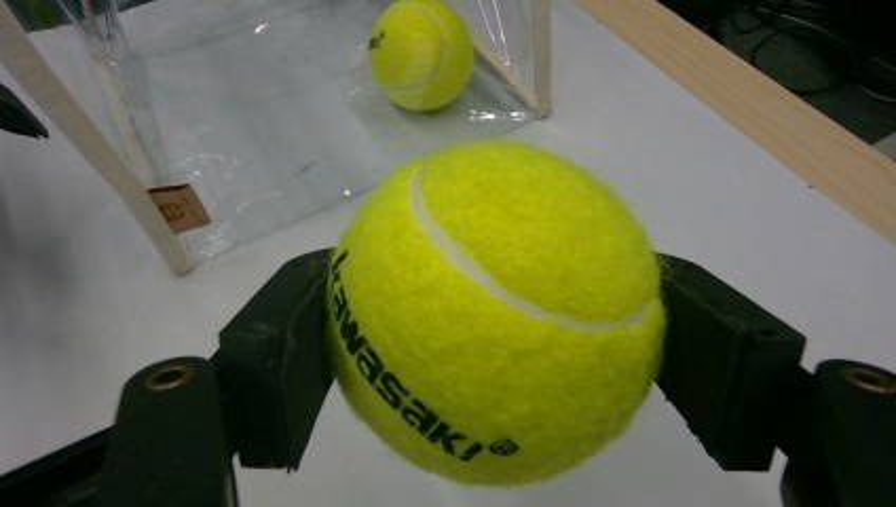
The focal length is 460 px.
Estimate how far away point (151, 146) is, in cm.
29.2
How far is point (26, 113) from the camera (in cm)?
18.6
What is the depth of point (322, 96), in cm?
32.0
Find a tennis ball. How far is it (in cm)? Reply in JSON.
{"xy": [495, 322], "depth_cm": 6.7}
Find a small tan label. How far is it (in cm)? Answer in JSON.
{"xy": [176, 197], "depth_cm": 20.8}
